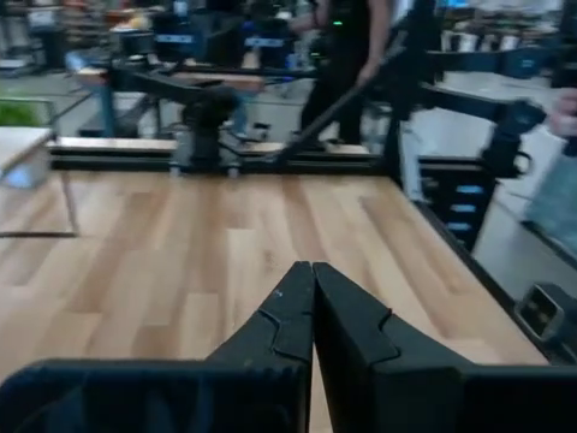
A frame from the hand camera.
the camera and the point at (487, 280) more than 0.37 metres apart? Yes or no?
yes
